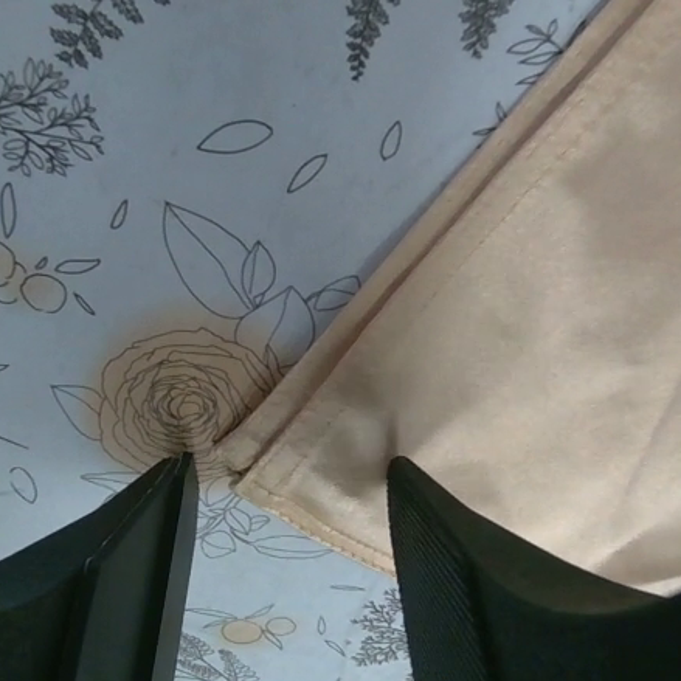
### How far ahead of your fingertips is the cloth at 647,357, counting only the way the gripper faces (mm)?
13 millimetres

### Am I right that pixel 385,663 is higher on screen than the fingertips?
No

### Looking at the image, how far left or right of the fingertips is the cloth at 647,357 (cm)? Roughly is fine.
Right: 8 centimetres

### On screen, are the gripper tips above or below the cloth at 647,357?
Below

